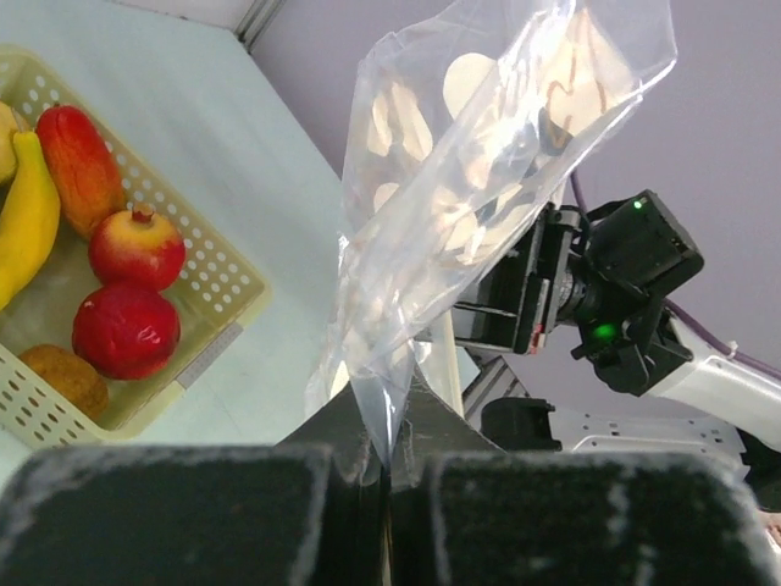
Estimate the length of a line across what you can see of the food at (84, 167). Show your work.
True span ≈ 4.5 cm
Edges: (54, 178), (111, 159)
Apparent span = √((111 - 54)² + (178 - 159)²) = 60 px
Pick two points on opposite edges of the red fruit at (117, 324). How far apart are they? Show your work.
True span ≈ 7.3 cm
Edges: (85, 298), (166, 363)
Apparent span = √((166 - 85)² + (363 - 298)²) = 104 px
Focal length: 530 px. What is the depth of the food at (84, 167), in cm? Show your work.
Distance from the camera = focal length × true span / apparent span = 530 × 4.5 / 60 = 39.8 cm
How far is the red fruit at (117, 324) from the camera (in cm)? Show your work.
Distance from the camera = focal length × true span / apparent span = 530 × 7.3 / 104 = 37.2 cm
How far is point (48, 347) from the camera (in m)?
0.335
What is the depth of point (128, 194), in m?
0.464
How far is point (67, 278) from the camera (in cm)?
42.9
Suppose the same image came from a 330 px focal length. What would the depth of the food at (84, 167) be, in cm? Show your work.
Distance from the camera = focal length × true span / apparent span = 330 × 4.5 / 60 = 24.8 cm
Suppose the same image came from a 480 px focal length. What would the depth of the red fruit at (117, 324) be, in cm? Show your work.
Distance from the camera = focal length × true span / apparent span = 480 × 7.3 / 104 = 33.7 cm
